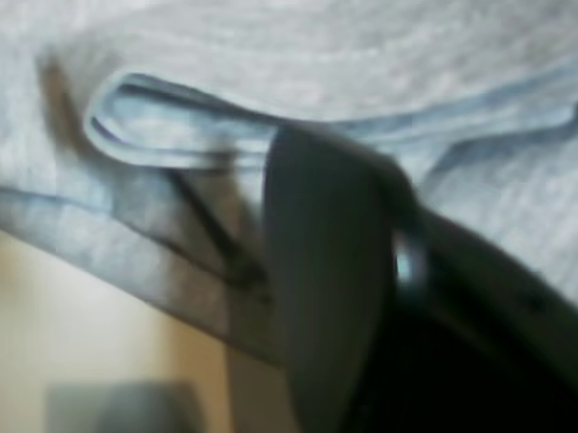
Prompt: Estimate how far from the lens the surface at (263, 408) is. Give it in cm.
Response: approximately 17cm

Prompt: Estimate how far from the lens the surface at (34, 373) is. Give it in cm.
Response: approximately 18cm

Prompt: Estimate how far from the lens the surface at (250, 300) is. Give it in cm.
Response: approximately 17cm

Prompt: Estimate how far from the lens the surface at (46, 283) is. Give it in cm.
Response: approximately 18cm

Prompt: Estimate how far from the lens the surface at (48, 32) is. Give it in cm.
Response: approximately 16cm

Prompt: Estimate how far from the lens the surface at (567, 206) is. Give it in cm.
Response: approximately 16cm

